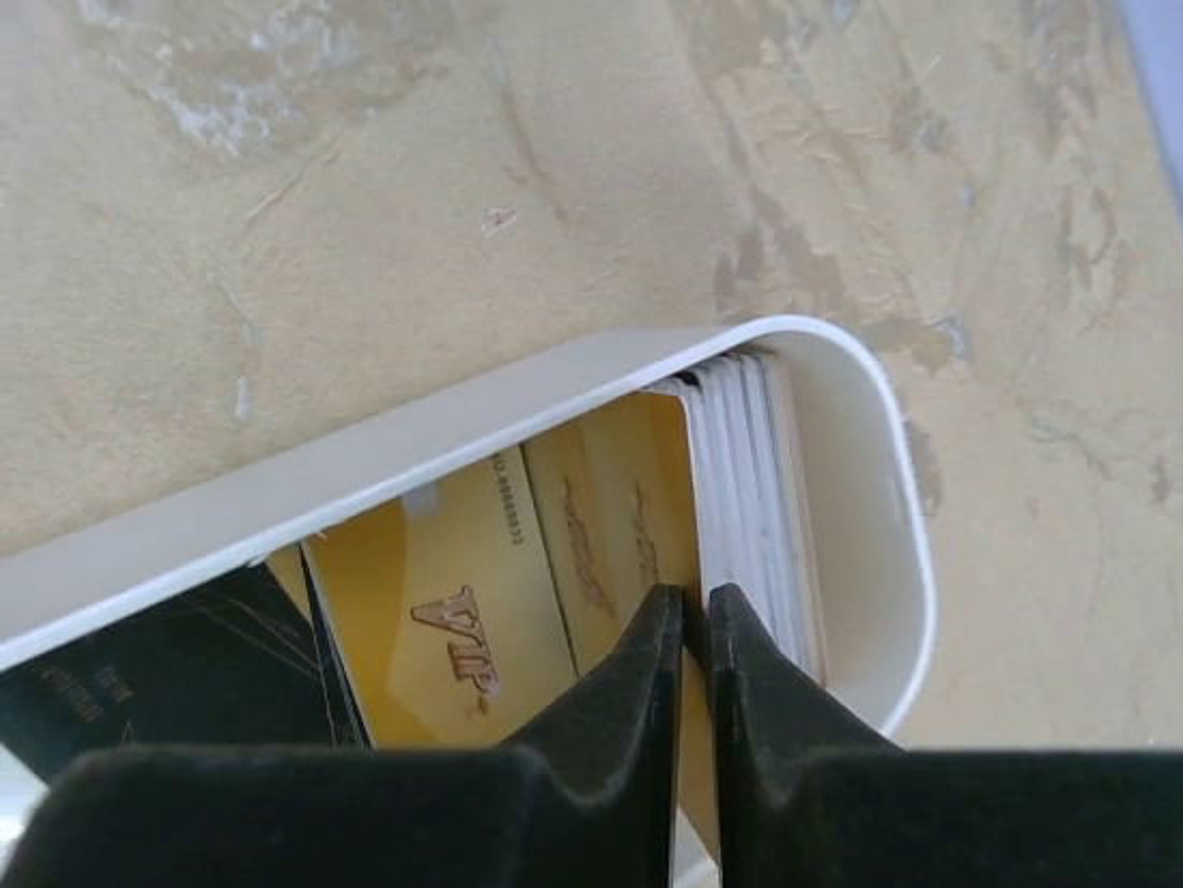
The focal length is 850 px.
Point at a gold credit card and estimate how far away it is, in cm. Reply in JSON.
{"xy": [437, 590], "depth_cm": 19.8}
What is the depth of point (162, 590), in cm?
11.2
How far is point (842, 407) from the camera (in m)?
0.18
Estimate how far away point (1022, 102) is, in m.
0.30
